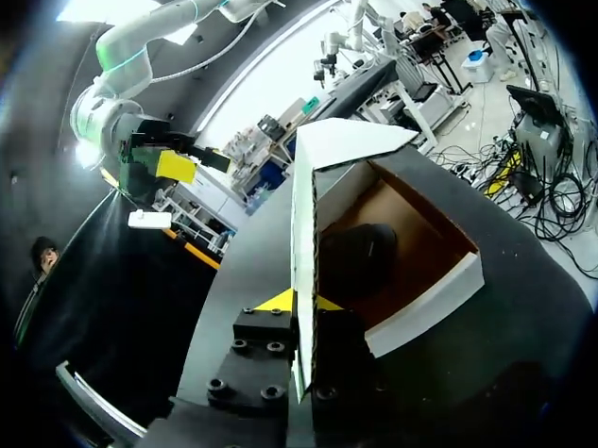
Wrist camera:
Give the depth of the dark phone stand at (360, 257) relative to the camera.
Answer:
approximately 16.7 centimetres
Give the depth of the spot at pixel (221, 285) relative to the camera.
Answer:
approximately 53.6 centimetres
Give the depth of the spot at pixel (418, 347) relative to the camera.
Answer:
approximately 9.2 centimetres
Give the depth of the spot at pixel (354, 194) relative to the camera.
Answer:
approximately 25.1 centimetres
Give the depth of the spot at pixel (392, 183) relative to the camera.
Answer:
approximately 20.1 centimetres
